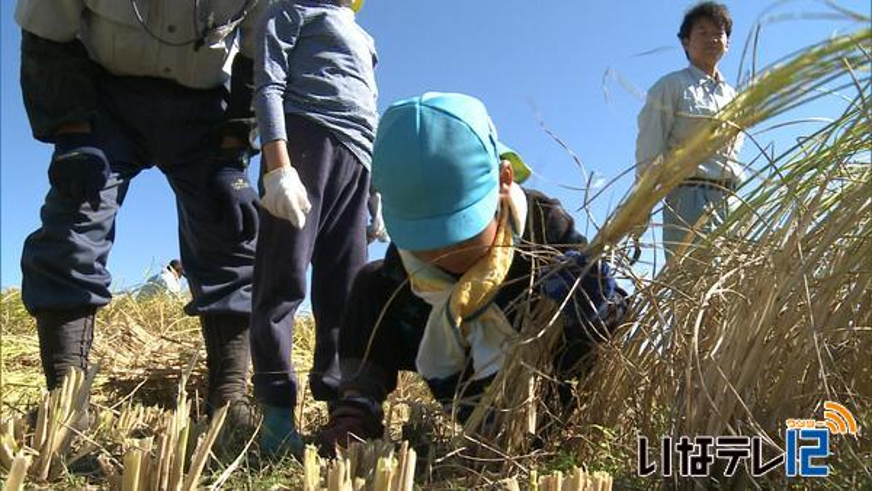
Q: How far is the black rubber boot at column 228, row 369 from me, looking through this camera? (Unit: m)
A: Around 2.62 m
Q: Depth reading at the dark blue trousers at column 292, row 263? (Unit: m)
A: Around 2.47 m
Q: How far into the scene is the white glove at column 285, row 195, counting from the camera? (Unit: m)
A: Around 2.40 m
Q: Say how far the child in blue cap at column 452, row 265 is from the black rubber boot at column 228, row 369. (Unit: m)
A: Around 0.59 m
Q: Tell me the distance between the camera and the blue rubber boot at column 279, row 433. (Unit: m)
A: Around 2.33 m
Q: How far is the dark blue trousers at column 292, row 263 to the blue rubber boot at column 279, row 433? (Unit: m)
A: Around 0.35 m
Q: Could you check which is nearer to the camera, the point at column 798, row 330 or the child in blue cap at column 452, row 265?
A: The point at column 798, row 330
